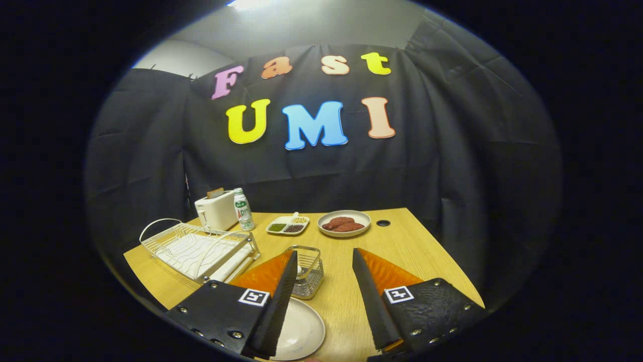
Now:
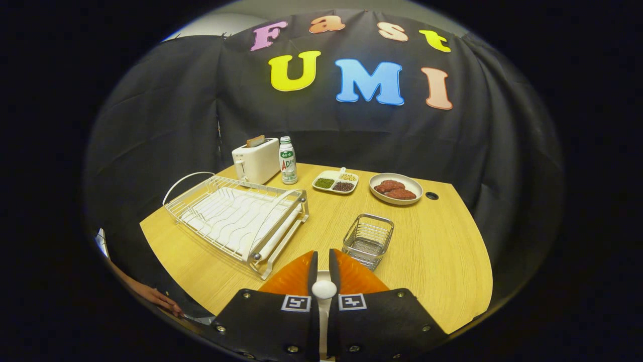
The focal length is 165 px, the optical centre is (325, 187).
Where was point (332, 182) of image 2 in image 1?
[284, 225]
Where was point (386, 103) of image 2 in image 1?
[331, 144]
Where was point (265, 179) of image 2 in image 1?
[226, 227]
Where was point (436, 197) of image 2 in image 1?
[388, 223]
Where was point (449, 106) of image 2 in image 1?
[392, 133]
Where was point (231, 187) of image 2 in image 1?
[195, 233]
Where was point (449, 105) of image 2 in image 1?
[392, 132]
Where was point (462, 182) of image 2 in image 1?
[421, 203]
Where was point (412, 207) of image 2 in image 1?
[360, 237]
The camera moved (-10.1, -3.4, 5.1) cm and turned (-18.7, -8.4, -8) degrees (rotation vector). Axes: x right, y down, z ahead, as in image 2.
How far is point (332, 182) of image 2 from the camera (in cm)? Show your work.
In image 1: (284, 225)
Lens distortion: too large to triangulate
Estimated depth ≈ 60.0 cm
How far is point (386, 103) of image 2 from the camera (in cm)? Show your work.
In image 1: (331, 144)
Lens distortion: too large to triangulate
Estimated depth ≈ 65.4 cm
